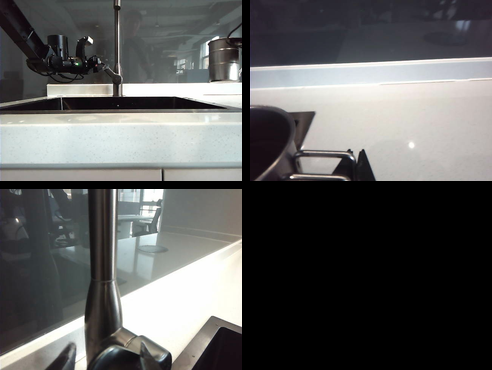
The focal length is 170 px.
What's the spatial distance between the cylindrical brushed-steel mug near [267, 143] and pixel [464, 132] in centimetres?
=> About 29.2 cm.
which is deeper the cylindrical brushed-steel mug near [267, 143] or pixel [377, 147]
=> Pixel [377, 147].
Pixel [464, 132] or pixel [281, 172]: which one is farther away from the camera?
=> Pixel [464, 132].
the depth at pixel [258, 40] in centimetres?
=> About 40.1 cm.
Which has the larger depth value, pixel [477, 11] or pixel [394, 133]?
=> Pixel [477, 11].
Range to pixel [301, 121] in centimetres?
=> About 33.1 cm.
